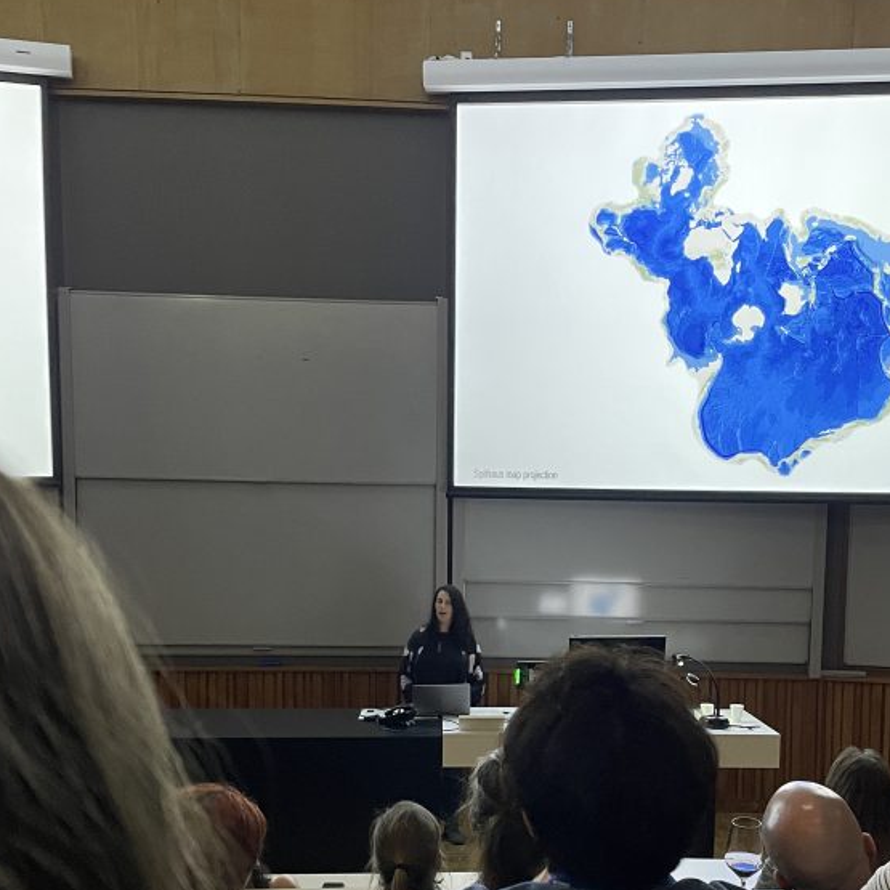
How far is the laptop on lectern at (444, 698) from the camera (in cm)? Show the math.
Edge pixels: (410, 701), (470, 699)
Actual size across the line of sight ≈ 24.3 cm
Size in the image = √((470 - 410)² + (701 - 699)²) = 60 px
Focal length ≈ 1240 px
Depth = focal length · actual size / size in the image = 1240 · 24.3 / 60 = 502.2 cm
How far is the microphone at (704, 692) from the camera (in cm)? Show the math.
Edge pixels: (683, 654), (722, 729)
Actual size across the line of sight ≈ 37.3 cm
Size in the image = √((722 - 683)² + (729 - 654)²) = 85 px
Depth = focal length · actual size / size in the image = 1240 · 37.3 / 85 = 544.1 cm
